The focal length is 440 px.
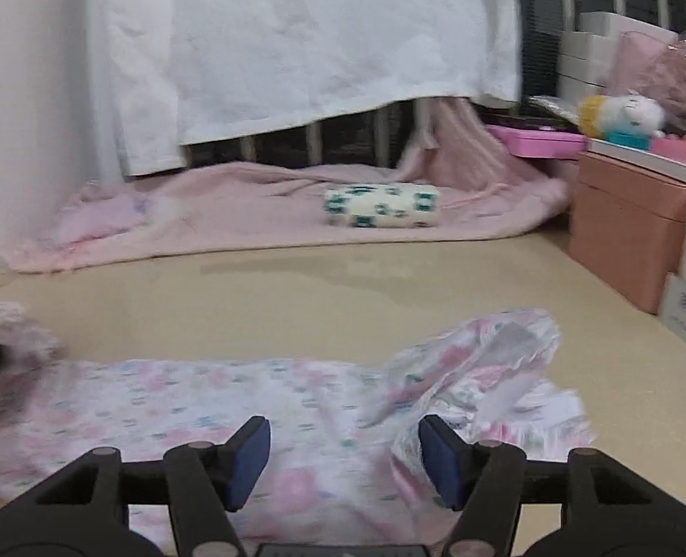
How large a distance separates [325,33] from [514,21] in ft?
1.079

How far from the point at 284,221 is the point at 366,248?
6.07 inches

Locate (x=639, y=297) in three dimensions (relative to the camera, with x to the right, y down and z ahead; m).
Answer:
(0.278, 0.011, 0.347)

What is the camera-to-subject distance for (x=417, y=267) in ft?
1.521

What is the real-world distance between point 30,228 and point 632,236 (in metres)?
0.913

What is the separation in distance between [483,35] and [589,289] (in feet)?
1.692

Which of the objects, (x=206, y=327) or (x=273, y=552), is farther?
(x=206, y=327)

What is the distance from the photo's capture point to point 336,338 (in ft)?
1.090

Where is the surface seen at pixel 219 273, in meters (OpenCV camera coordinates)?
(-0.136, -0.007, 0.477)

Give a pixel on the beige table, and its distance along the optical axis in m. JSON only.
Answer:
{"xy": [406, 280], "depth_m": 0.429}

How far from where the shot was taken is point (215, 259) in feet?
1.716

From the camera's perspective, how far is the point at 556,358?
11.37 inches

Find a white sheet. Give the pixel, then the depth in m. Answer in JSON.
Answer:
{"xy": [301, 21], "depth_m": 0.681}

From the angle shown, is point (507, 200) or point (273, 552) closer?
point (273, 552)

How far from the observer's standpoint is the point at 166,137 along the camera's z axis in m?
0.736

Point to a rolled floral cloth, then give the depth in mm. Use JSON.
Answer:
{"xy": [382, 207], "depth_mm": 547}

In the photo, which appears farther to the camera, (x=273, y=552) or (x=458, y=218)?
(x=458, y=218)

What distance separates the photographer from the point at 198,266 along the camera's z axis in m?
0.503

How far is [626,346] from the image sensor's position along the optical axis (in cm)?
29.6

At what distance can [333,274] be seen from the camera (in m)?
0.451

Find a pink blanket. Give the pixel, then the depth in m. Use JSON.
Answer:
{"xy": [259, 215], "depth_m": 0.642}
